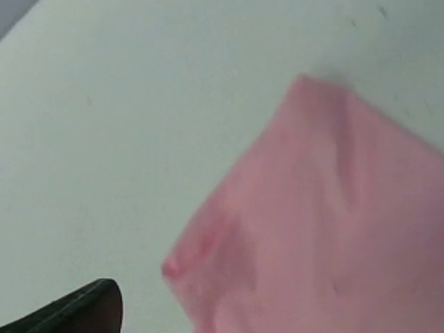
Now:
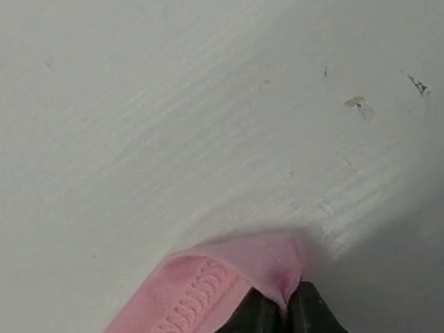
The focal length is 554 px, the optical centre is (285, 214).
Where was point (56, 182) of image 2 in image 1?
[199, 65]
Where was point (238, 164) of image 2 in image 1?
[294, 44]
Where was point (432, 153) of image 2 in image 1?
[389, 28]
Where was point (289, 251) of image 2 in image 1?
[319, 83]
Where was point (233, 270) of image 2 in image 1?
[291, 97]
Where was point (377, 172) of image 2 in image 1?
[363, 41]
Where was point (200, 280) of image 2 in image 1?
[274, 105]
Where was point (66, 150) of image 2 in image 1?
[205, 47]
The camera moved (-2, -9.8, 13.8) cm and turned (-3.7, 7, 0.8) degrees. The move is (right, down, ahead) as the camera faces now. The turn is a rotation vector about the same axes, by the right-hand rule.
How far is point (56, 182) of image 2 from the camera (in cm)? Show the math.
In image 1: (199, 65)
Lens distortion: small
With the camera's turn undone = (199, 65) rotated by (3.7, -7, -0.8) degrees = (123, 23)
Disparity in y = 23 - 182 = -159 px
Pixels from centre = 23 - 214 = -191 px
Depth = (focal length · move down - pixels from centre · move ahead) / disparity = (554 · (-9.8) - (-191) · 13.8) / (-159) = (-5429.2 - (-2635.8)) / (-159) = -2793.4 / (-159) = 17.6 cm
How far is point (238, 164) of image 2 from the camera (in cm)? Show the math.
In image 1: (294, 44)
Lens distortion: small
With the camera's turn undone = (294, 44) rotated by (3.7, -7, -0.8) degrees = (223, 3)
Disparity in y = 3 - 164 = -161 px
Pixels from centre = 3 - 214 = -211 px
Depth = (focal length · move down - pixels from centre · move ahead) / disparity = (554 · (-9.8) - (-211) · 13.8) / (-161) = (-5429.2 - (-2911.8)) / (-161) = -2517.4 / (-161) = 15.6 cm
